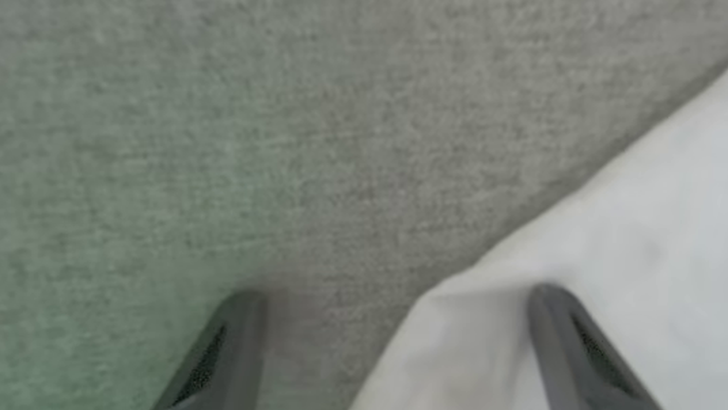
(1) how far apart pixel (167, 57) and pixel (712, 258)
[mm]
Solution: It comes to 86 mm.
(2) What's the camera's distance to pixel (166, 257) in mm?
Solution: I'd estimate 93 mm.
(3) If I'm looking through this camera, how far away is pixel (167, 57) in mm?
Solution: 92 mm or so.
